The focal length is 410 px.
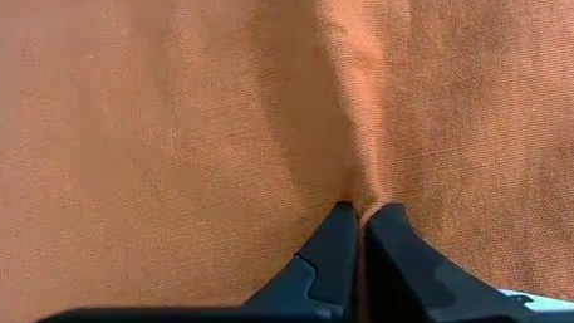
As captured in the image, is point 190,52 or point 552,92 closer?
point 552,92

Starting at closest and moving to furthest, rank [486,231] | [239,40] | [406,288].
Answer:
[406,288]
[486,231]
[239,40]

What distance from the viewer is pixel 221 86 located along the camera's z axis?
12.3 centimetres

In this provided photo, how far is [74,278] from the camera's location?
0.400 ft

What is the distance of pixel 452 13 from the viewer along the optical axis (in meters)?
0.113

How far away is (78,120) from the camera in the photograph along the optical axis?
0.425 feet

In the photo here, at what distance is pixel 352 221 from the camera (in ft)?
0.299

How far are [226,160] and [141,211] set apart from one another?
29 mm

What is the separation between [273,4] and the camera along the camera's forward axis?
12.2cm

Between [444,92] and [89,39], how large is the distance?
0.109m

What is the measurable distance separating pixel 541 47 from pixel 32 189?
0.505ft

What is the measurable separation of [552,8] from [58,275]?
0.523 feet

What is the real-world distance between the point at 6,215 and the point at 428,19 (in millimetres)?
138

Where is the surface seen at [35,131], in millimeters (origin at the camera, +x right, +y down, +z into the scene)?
(-77, -9, 131)

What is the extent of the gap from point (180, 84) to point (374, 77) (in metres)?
0.058

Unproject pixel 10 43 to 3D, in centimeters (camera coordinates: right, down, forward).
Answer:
(-8.7, -3.8, 13.6)

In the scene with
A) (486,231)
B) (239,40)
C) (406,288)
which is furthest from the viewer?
(239,40)

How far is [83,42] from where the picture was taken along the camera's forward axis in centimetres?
13.3

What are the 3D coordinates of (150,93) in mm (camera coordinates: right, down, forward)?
(-41, -21, 127)

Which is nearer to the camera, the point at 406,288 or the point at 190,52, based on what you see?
the point at 406,288

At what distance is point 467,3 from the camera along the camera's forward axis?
11.3cm

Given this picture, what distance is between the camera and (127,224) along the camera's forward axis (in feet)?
0.400

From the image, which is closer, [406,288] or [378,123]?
[406,288]
